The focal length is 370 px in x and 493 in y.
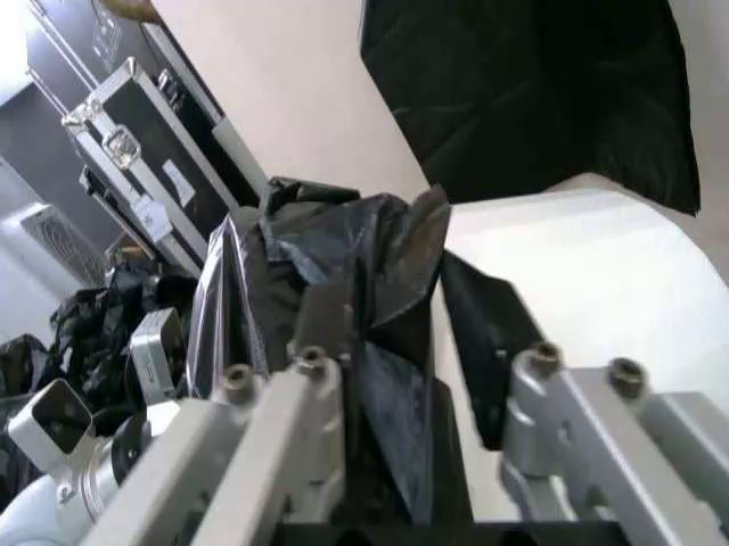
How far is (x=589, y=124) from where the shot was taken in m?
0.38

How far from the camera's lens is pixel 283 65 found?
1.991ft

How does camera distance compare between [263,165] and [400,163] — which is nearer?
[400,163]

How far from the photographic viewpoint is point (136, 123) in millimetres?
1087

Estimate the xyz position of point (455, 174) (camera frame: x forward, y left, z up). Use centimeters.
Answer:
(47.5, -12.0, 9.8)

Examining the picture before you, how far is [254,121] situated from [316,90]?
0.655 feet

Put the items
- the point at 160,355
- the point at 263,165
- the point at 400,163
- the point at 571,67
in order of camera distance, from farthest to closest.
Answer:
the point at 263,165 > the point at 400,163 > the point at 571,67 > the point at 160,355

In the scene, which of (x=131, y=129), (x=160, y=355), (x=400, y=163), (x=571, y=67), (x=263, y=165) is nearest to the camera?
(x=160, y=355)

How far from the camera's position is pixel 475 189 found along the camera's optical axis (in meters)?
0.48

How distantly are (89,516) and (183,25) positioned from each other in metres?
0.64

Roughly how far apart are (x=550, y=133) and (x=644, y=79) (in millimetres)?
128

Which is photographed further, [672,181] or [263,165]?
[263,165]

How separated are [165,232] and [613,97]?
1107mm

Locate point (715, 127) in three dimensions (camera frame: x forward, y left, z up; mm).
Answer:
(344, -334, 104)

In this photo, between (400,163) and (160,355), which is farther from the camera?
(400,163)

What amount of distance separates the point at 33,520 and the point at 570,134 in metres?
0.58

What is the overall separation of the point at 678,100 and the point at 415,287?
296 mm

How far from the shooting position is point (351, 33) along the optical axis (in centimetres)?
49.9

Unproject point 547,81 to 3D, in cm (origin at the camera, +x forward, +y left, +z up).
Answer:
(39.3, -19.9, 15.6)

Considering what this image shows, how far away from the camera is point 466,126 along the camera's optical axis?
17.47 inches

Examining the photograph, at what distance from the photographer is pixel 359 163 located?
2.108 feet

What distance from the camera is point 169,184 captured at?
1084 millimetres

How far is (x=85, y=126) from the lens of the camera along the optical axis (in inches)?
41.81
